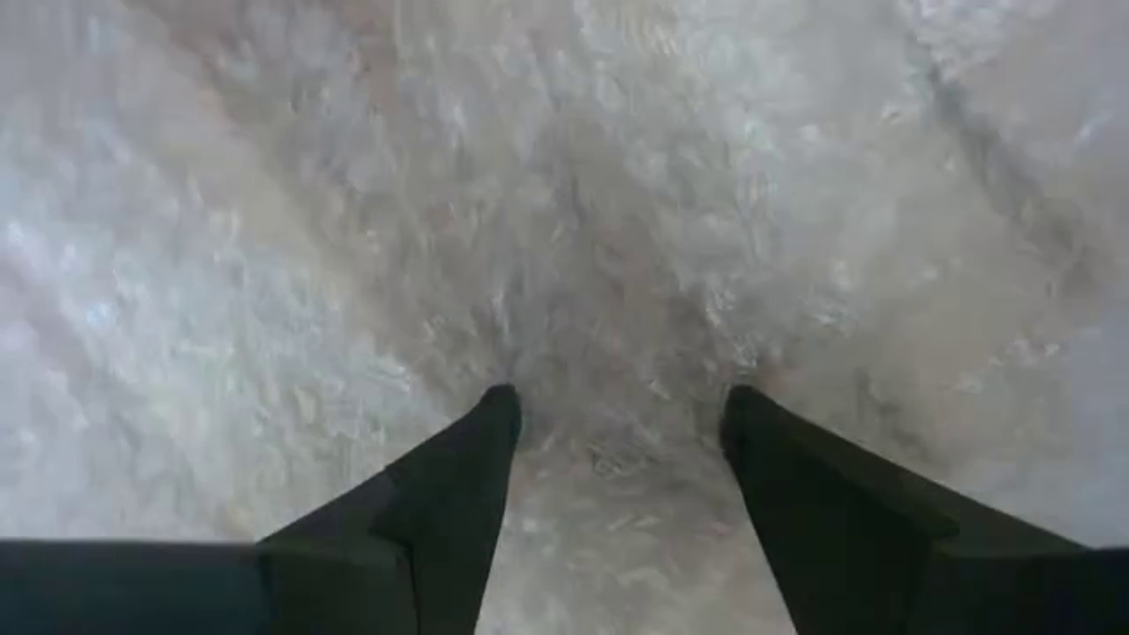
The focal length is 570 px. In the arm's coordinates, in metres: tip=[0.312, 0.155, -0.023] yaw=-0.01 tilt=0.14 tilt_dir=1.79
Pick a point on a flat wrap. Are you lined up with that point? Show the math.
Flat wrap: at (607, 440)
Where the gripper would land: (621, 417)
Error right in the image ≈ -0.003 m
Error up in the image ≈ 0.000 m
Image right, in the arm's axes = (cos(yaw), sin(yaw)) = (cos(-0.01), sin(-0.01)) = (1.000, -0.010)
Image up, in the arm's axes = (-sin(yaw), cos(yaw)) = (0.010, 1.000)
Move = error right * image right + error up * image up = -0.003 * (1.000, -0.010) + 0.000 * (0.010, 1.000) = (-0.003, 0.000) m
Goal = tip + move = (0.312, 0.155) + (-0.003, 0.000) = (0.309, 0.155) m
Length of the move = sqrt((-0.003)^2 + 0.000^2) = 0.003 m
Lined up (within 0.02 m)? 0.003 < 0.02, so yes
